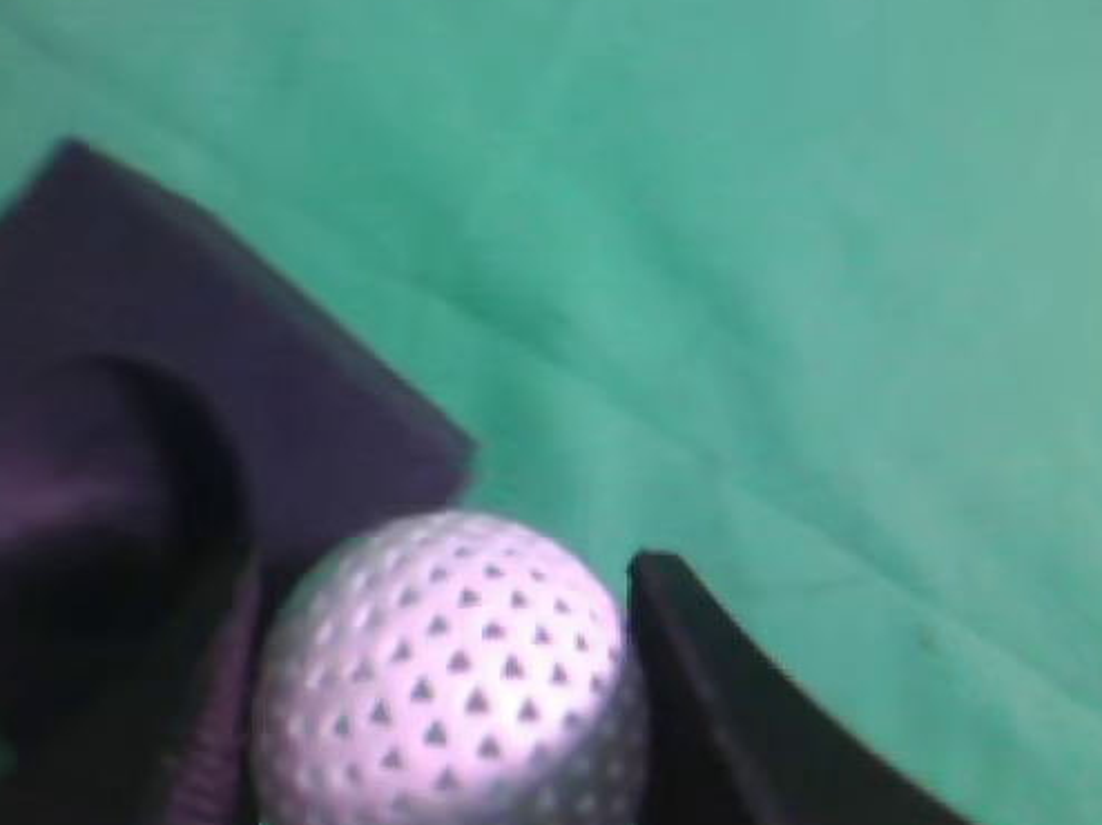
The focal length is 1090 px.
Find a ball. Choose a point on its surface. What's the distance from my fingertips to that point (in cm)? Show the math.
Where the fingertips would meet: pixel (440, 548), depth ~ 12.1 cm
Ball: pixel (451, 701), depth ~ 9.4 cm
Ahead = object depth - fingertip depth = 9.4 - 12.1 = -2.7 cm
Right of the fingertips ~ 0.1 cm
Down from the fingertips ~ 0.7 cm
Total distance = sqrt(ahead**2 + right**2 + down**2) = sqrt((-2.7)**2 + 0.1**2 + 0.7**2) = 2.8 cm
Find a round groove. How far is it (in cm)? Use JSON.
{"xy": [90, 482], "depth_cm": 17.6}
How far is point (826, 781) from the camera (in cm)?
7.5
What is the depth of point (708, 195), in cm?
25.4
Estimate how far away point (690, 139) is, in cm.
25.5
